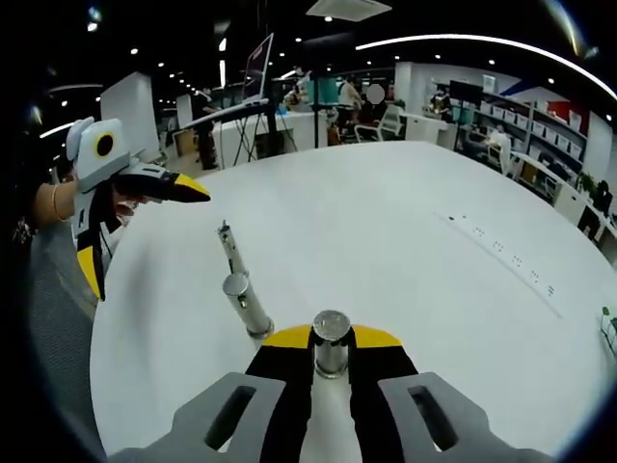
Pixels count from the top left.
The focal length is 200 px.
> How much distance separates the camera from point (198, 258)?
9.1 in
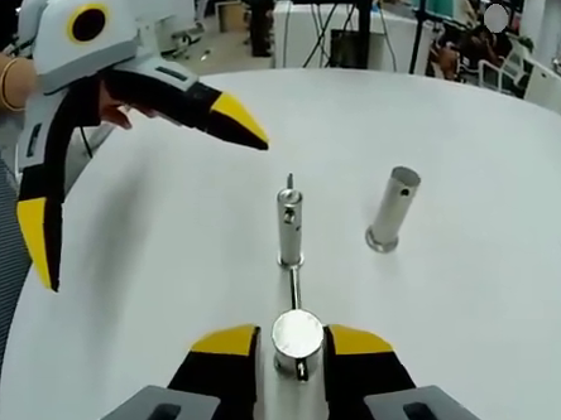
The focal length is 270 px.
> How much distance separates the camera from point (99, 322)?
5.9 in
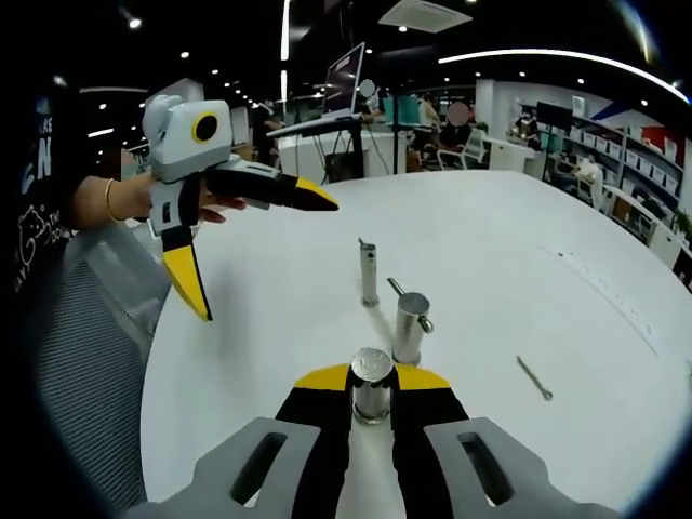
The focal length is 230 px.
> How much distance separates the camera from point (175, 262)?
4.7 in
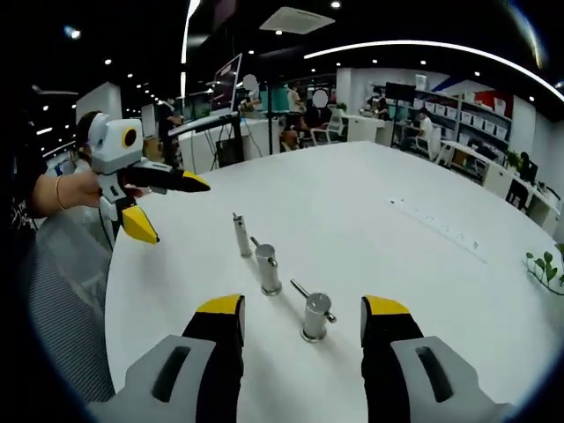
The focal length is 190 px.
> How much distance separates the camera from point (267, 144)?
77.9 in
